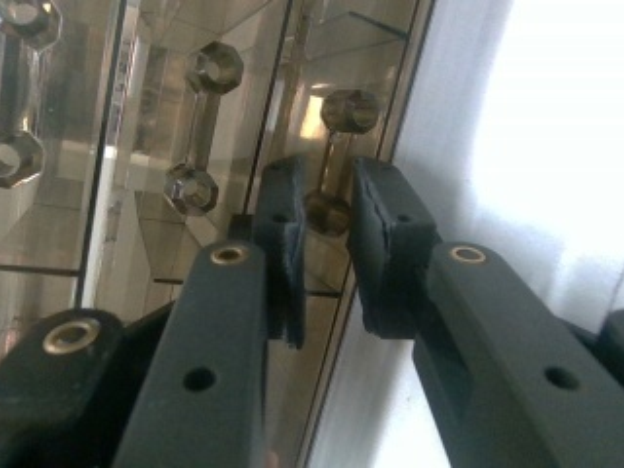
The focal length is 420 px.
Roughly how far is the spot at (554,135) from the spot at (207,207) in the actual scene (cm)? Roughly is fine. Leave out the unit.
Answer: 7
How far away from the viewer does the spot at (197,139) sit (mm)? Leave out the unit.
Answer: 87
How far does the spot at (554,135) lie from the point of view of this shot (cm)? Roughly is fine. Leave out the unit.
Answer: 8
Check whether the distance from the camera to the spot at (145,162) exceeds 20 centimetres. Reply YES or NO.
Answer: NO
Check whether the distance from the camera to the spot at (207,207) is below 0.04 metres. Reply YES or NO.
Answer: NO
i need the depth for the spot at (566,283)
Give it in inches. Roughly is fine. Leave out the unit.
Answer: 3
